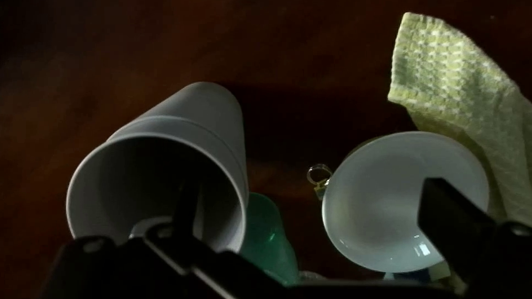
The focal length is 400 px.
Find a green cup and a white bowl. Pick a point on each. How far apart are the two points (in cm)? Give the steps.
Green cup: pixel (266, 249), depth ~ 33.8 cm
White bowl: pixel (374, 188), depth ~ 36.6 cm
Offset across the image ~ 11.0 cm
Depth offset = 36.6 - 33.8 = 2.8 cm
Straight-line distance = sqrt(offset across the image**2 + depth offset**2) = sqrt(11.0**2 + 2.8**2) = 11.4 cm
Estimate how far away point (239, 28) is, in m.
0.356
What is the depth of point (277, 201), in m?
0.409
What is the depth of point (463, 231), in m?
0.130
